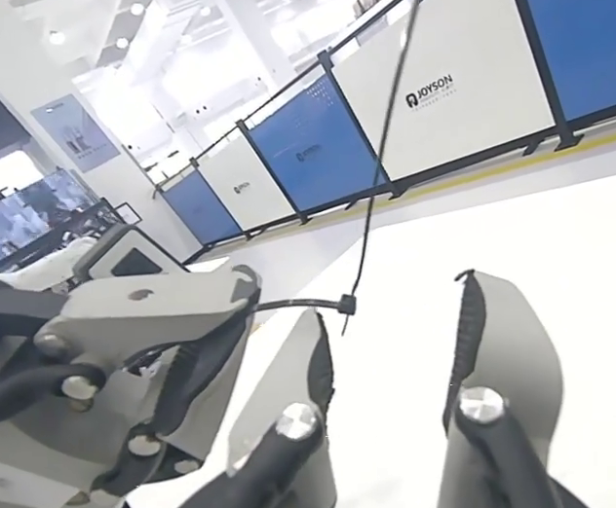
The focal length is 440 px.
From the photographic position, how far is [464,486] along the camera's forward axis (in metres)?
0.072

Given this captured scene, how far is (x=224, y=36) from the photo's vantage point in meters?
5.831

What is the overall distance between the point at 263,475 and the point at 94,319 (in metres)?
0.077

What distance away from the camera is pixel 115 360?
0.138m

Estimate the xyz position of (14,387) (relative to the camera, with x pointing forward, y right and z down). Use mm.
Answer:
(135, -74, 37)

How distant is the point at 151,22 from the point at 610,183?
20.012 feet

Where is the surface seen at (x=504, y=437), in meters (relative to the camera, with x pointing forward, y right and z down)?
(0.068, 0.035, 0.033)

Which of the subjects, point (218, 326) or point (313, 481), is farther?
point (218, 326)

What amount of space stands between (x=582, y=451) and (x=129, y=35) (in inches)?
250.03

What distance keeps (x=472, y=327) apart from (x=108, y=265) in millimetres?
200

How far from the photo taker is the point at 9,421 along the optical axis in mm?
149

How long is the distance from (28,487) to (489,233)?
47.0 cm

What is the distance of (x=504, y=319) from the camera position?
0.091 meters

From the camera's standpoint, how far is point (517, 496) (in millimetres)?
59

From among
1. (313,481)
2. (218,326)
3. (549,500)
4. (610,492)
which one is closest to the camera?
(549,500)

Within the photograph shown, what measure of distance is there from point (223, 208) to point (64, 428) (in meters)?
4.169

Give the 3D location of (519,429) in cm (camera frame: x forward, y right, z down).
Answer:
(6.9, 3.8, 3.2)

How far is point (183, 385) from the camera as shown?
5.19 inches

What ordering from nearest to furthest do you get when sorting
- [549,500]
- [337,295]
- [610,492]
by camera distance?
[549,500]
[610,492]
[337,295]

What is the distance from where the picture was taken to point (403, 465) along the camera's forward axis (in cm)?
29.1

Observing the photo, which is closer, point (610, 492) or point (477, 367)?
point (477, 367)

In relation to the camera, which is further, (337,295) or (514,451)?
(337,295)

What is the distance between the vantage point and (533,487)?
0.059m
